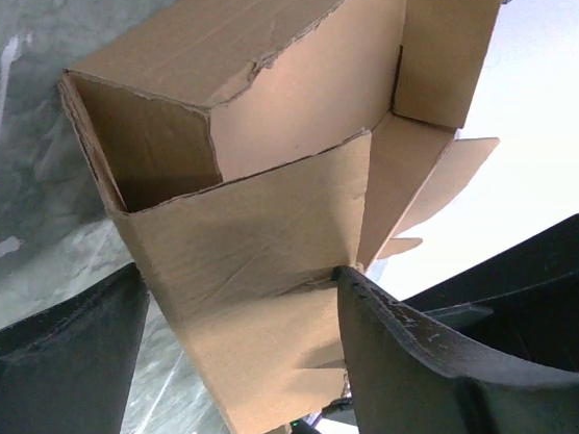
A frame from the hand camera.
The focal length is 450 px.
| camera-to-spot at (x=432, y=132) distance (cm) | 37.5 |
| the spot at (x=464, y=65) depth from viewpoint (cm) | 32.8 |
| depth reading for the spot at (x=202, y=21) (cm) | 14.1 |
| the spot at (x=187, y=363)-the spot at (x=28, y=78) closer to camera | spot at (x=28, y=78) |
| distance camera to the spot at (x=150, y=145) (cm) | 12.1 |
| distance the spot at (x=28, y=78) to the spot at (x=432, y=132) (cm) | 31.9 |
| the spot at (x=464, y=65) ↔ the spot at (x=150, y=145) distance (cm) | 27.7 |
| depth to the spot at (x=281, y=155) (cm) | 25.0 |
